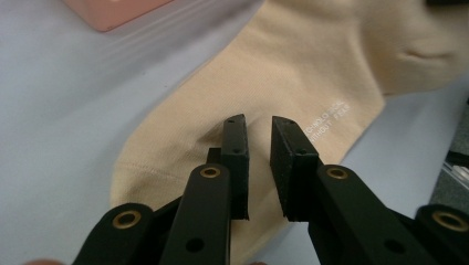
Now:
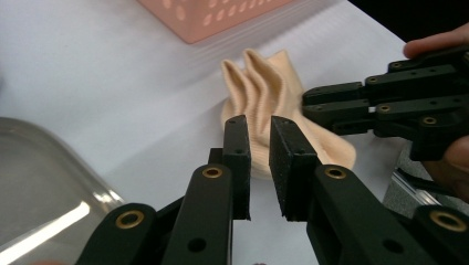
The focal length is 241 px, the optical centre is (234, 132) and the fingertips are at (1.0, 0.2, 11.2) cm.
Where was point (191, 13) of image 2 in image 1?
out of view
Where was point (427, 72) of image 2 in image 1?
out of view
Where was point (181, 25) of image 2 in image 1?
[80, 5]
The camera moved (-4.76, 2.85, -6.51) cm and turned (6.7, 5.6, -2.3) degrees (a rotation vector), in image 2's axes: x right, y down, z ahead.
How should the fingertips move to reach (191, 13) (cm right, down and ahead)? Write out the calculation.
In image 1: out of view, so can't triangulate
Estimated depth ~ 17.3 cm
Right of the camera = (x - centre x) * depth / focal length = (191 - 234) * 17.3 / 241 = -3.1 cm
Down from the camera = (y - centre y) * depth / focal length = (13 - 132) * 17.3 / 241 = -8.5 cm
Offset = (right, down, depth) - fingertips = (-3.1, -8.5, 17.3) - (1.0, 0.2, 11.2) = (-4.1, -8.7, 6.1) cm
Between the fingers? no
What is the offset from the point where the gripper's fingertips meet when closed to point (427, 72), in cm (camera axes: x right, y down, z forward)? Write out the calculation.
In image 1: out of view, so can't triangulate
Estimated depth ~ 15.4 cm
Right of the camera ~ 12.5 cm
Down from the camera ~ -3.9 cm
Offset = (right, down, depth) - fingertips = (12.5, -3.9, 15.4) - (1.0, 0.2, 11.2) = (11.5, -4.1, 4.2) cm
Between the fingers? no
